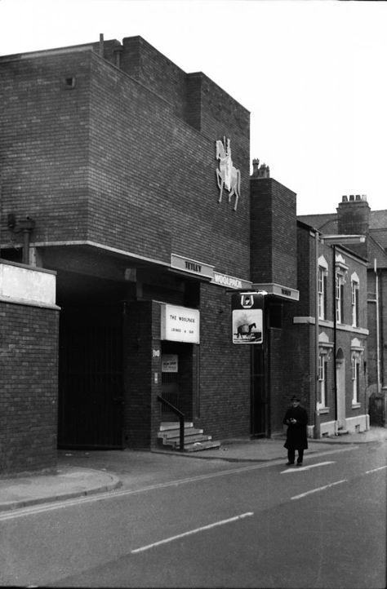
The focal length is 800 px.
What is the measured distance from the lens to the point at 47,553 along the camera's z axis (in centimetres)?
862

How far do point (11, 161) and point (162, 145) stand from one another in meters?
4.44

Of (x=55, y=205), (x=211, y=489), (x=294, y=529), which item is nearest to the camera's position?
(x=294, y=529)

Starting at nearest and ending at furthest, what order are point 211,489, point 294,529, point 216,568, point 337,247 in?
point 216,568, point 294,529, point 211,489, point 337,247

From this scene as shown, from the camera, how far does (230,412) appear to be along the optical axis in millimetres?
25109

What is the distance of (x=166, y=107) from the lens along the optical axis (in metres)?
20.4

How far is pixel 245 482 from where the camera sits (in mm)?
14953

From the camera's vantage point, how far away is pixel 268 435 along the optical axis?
2834 cm

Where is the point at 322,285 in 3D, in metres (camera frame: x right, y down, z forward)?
(5.27, -0.38, 32.81)

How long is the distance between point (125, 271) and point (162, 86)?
560cm

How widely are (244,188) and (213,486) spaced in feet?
45.3

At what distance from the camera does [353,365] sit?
122ft

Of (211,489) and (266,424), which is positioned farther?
(266,424)

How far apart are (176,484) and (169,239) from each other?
7241mm

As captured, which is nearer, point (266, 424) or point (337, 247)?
point (266, 424)

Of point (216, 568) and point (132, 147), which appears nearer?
point (216, 568)

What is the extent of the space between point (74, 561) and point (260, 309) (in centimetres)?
1607

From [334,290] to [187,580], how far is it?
28.1 m

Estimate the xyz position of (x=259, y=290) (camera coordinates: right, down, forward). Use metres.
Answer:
(2.15, -0.15, 26.12)

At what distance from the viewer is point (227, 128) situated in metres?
25.1

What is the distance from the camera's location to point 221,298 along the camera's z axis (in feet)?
81.1

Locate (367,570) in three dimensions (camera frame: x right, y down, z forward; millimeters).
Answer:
(1595, 2528, 7320)

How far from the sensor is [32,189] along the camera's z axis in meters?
17.0
